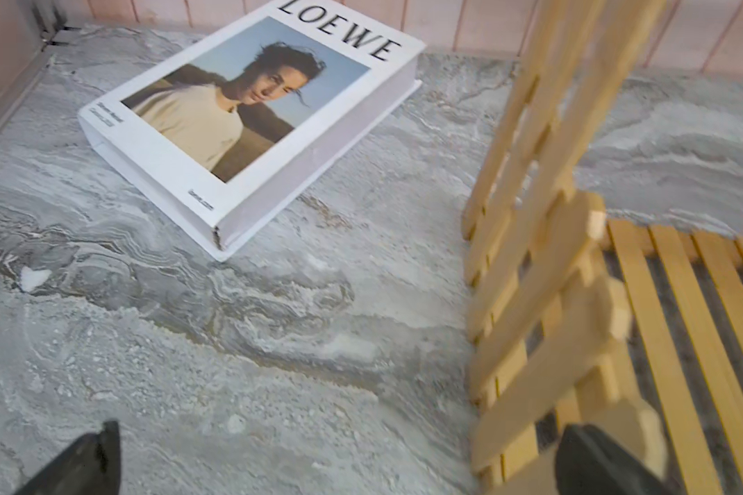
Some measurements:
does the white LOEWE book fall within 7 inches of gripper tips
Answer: no
